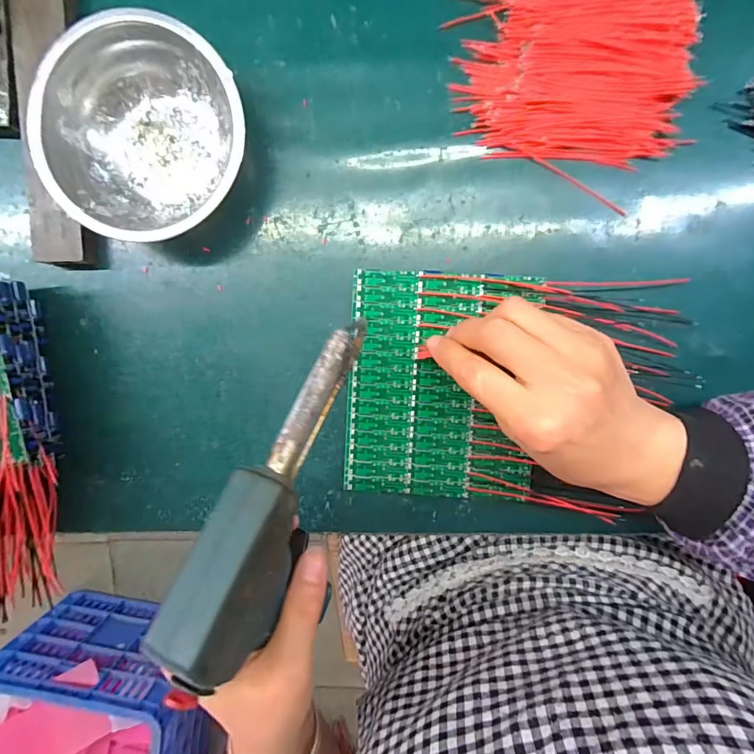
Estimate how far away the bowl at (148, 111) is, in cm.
27.9
